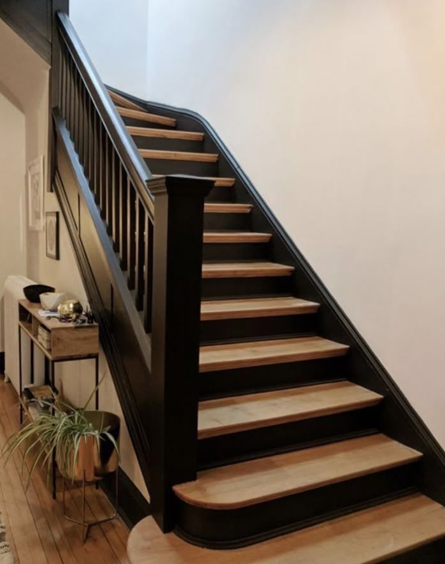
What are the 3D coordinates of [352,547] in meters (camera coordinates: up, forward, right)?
(-1.01, 1.87, 0.49)

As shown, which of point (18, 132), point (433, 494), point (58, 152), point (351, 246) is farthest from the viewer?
point (18, 132)

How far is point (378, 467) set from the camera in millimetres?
2164

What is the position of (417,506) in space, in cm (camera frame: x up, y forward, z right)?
(-100, 219, 87)

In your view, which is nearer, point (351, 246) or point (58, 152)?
point (351, 246)

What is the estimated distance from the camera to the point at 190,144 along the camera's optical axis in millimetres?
3912

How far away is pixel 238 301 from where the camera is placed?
2901mm

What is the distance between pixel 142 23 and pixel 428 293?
12.8 ft

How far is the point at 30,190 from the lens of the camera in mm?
4028

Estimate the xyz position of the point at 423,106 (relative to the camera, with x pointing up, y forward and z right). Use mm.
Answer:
(799, 2238, 912)

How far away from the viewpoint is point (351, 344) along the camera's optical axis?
8.84 feet

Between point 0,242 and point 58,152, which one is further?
point 0,242

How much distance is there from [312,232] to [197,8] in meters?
2.38

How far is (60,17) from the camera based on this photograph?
3.19 meters

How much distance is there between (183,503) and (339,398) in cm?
97

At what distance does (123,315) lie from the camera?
2.30m

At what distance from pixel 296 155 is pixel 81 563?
95.7 inches

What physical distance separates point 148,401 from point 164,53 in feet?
11.8

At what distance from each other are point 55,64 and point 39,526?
276 centimetres

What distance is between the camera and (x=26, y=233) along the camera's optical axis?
4.34 meters

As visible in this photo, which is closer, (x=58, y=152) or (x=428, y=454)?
(x=428, y=454)

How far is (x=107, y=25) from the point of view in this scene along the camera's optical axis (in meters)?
4.54

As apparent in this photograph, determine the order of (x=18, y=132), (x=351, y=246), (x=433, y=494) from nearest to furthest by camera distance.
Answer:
(x=433, y=494) → (x=351, y=246) → (x=18, y=132)
